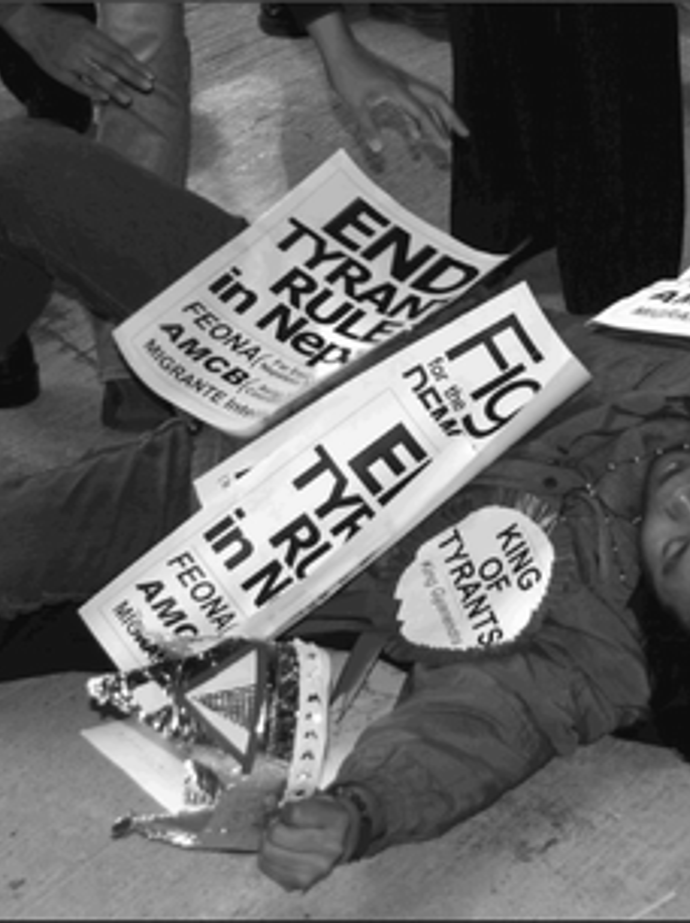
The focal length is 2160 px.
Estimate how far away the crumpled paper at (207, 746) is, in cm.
269.3
